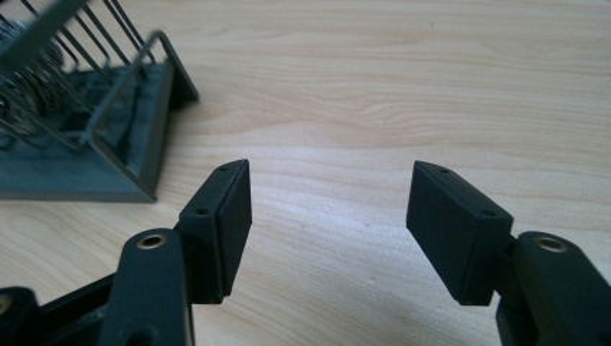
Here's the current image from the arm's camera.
Say the depth of the spot at pixel (482, 152). (in metres)
Roughly 0.170 m

Estimate the real-world distance between the spot at pixel (136, 32) and the spot at pixel (438, 94). (in metres)
Roughly 0.200 m

Which lies at the greater depth: the spot at pixel (257, 316) or the spot at pixel (136, 32)?
The spot at pixel (136, 32)

Distance of the spot at pixel (397, 49) from the lens in metres?
Roughly 0.233 m

From this vantage point, how far off is the spot at pixel (523, 75) in metres?
Roughly 0.195 m

What's the distance to the spot at pixel (438, 94) from the camera position in metres?
Roughly 0.199 m

If I'm looking through this camera, how far away is the spot at pixel (208, 75) in metres?
Roughly 0.261 m

